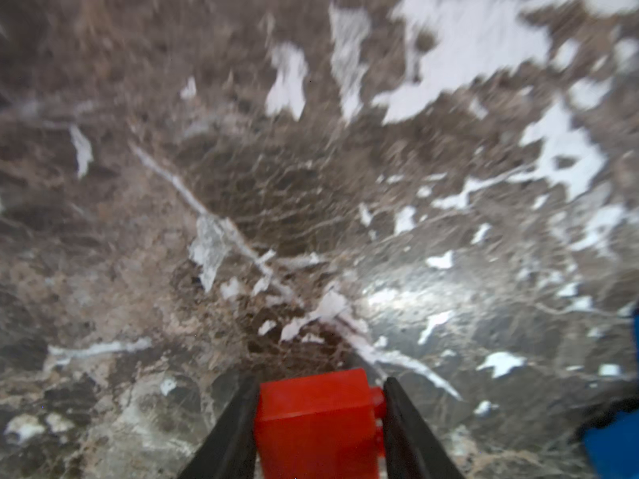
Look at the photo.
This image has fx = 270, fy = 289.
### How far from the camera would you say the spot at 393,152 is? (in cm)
10.6cm

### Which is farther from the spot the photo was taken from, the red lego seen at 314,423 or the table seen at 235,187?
the table

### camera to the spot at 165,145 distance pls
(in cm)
10.2cm

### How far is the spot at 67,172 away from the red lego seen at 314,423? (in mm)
121mm

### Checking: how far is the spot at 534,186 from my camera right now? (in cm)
11.2cm

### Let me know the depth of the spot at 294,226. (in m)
0.109m

